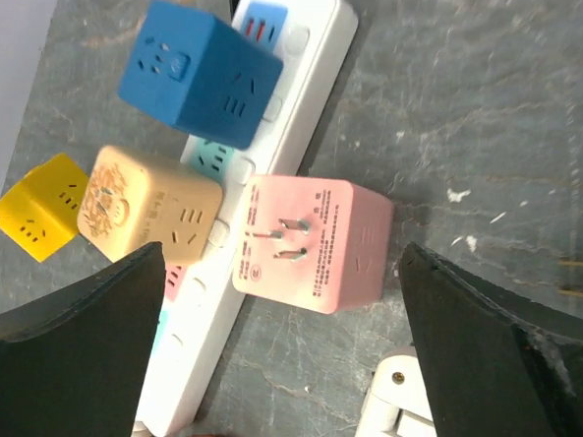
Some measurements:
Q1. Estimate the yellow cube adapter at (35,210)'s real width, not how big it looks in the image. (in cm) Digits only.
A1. 7.7

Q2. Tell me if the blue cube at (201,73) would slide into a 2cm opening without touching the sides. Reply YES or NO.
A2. NO

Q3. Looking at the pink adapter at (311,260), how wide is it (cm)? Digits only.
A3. 7.5

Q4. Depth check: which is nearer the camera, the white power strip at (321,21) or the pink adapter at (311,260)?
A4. pink adapter

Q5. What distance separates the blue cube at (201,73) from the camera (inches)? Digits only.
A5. 8.3

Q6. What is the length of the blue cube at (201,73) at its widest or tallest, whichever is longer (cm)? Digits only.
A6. 8.1

